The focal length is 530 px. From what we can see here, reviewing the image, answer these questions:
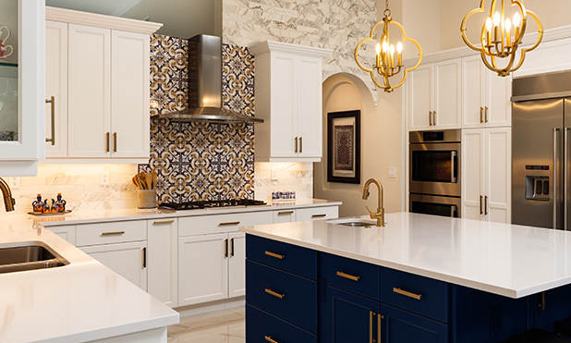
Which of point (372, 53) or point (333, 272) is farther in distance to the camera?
point (372, 53)

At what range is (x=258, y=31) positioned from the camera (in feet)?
18.1

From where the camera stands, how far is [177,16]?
743cm

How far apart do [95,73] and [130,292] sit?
3.08 meters

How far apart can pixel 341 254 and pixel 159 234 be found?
2.33 m

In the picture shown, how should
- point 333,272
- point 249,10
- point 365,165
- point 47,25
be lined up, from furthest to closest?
point 365,165
point 249,10
point 47,25
point 333,272

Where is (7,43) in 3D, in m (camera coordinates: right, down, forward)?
(-0.78, -0.36, 1.57)

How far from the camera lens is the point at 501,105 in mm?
4882

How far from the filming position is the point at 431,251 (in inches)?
98.7

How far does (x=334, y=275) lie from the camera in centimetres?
277

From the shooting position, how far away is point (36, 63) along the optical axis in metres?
1.58

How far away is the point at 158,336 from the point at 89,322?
0.66ft

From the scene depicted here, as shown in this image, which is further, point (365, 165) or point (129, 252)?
point (365, 165)

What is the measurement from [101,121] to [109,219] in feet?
2.77

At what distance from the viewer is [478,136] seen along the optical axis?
16.8 feet

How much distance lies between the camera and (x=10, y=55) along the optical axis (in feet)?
5.15

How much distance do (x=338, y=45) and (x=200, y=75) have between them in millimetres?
1876

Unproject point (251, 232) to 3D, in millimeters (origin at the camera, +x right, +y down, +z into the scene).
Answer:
(-204, 378, 3310)

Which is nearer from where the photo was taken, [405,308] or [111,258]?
[405,308]

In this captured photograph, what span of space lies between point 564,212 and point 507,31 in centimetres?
240

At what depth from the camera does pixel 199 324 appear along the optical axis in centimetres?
446

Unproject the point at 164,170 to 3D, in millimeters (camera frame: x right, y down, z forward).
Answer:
(-1114, -9, 5049)

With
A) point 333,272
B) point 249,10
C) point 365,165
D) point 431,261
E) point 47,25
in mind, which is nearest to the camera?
point 431,261
